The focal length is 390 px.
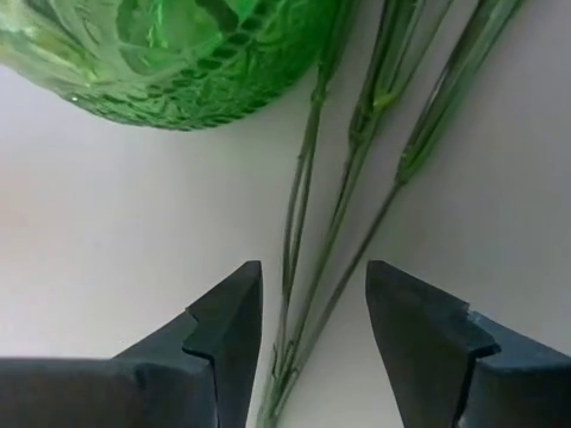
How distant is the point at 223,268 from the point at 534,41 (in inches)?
4.47

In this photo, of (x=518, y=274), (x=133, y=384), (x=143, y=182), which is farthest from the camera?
(x=143, y=182)

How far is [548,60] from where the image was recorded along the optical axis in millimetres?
106

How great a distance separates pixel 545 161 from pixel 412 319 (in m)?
0.067

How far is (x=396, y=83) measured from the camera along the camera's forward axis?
11.4cm

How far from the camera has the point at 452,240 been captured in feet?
0.375

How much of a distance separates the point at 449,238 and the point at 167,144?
3.75 inches

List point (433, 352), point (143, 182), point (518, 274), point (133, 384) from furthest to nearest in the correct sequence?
point (143, 182), point (518, 274), point (433, 352), point (133, 384)

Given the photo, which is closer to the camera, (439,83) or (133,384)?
(133,384)

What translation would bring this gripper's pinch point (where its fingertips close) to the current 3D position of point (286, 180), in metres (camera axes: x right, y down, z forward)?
(-0.008, -0.031, 0.014)

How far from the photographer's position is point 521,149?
10.9 centimetres

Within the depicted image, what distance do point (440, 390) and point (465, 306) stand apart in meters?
0.018

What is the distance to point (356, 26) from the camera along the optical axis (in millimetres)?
116

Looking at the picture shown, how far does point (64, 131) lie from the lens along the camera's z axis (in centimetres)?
13.8

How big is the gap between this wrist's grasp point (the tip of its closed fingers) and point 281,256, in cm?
1.9

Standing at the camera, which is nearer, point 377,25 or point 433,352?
point 433,352

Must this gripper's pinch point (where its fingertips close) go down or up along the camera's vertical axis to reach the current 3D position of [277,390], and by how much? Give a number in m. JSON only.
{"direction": "down", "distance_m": 0.039}

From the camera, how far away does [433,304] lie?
0.251 feet

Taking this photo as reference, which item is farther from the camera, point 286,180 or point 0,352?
point 0,352

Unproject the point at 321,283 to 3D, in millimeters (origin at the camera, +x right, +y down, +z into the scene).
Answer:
(11, 22, 123)

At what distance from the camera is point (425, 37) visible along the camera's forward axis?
111mm

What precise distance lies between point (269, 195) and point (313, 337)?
48 mm

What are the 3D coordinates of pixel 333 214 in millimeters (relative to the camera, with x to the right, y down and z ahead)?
(15, 0, 121)

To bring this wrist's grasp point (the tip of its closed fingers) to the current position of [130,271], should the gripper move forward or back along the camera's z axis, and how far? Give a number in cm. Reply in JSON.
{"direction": "forward", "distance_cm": 2.7}

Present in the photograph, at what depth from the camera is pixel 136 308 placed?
0.137 meters

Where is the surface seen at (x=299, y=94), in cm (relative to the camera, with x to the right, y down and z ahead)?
(0.4, -3.7, 12.0)
